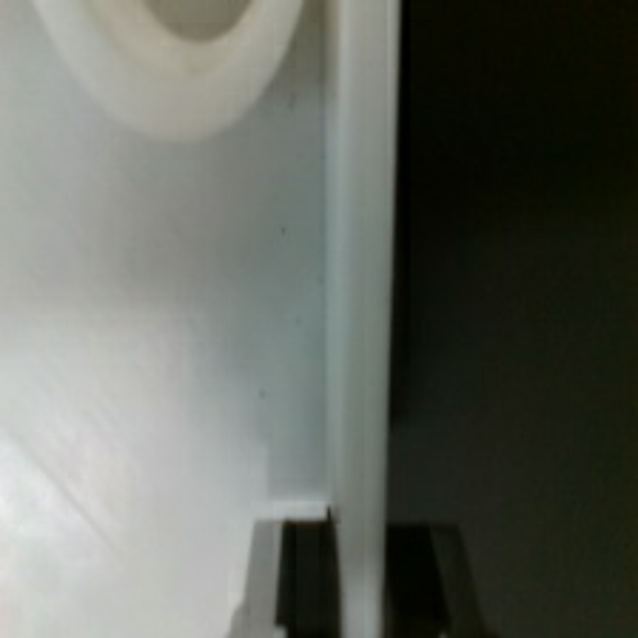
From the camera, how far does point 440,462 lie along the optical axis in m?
0.12
